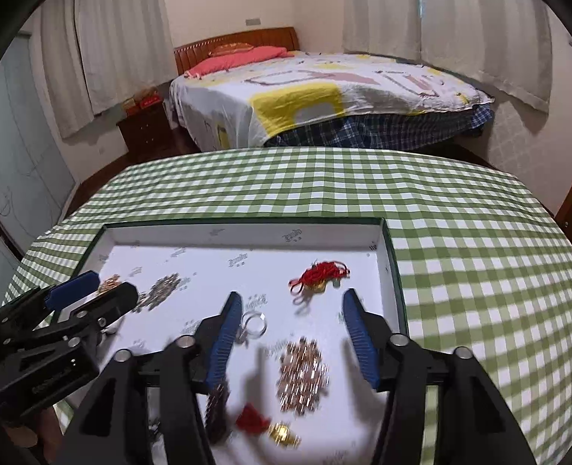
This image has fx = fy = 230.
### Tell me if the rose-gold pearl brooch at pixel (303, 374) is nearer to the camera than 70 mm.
No

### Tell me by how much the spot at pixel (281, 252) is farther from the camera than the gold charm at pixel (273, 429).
Approximately 103 mm

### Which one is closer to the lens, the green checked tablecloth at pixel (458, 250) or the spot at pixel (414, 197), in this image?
The green checked tablecloth at pixel (458, 250)

